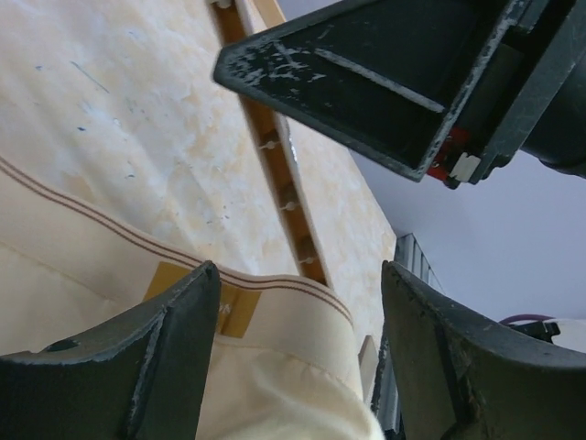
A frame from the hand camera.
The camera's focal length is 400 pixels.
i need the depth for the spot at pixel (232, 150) 323 mm
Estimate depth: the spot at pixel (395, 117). 136 mm
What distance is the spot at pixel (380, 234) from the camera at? 561 mm
